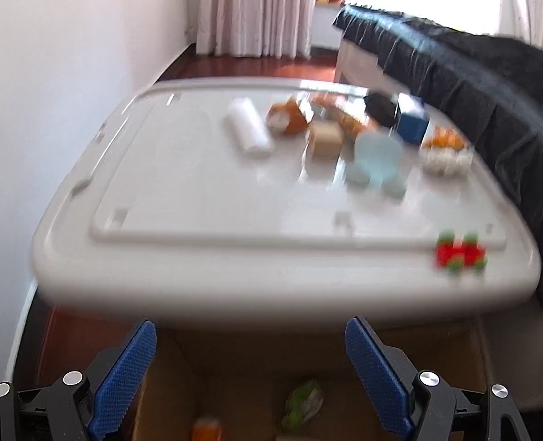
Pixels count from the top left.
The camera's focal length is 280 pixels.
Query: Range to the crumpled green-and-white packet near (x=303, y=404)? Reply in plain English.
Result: The camera sees the crumpled green-and-white packet near (x=303, y=404) at a depth of 0.392 meters.
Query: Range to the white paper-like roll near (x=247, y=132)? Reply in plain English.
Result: The camera sees the white paper-like roll near (x=247, y=132) at a depth of 0.350 meters.
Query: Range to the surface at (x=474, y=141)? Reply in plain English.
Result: The camera sees the surface at (x=474, y=141) at a depth of 0.424 meters.
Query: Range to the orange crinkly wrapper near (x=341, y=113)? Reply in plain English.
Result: The camera sees the orange crinkly wrapper near (x=341, y=113) at a depth of 0.366 meters.
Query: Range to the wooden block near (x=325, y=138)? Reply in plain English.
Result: The camera sees the wooden block near (x=325, y=138) at a depth of 0.318 meters.
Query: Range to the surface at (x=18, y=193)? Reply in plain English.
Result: The camera sees the surface at (x=18, y=193) at a depth of 0.399 meters.
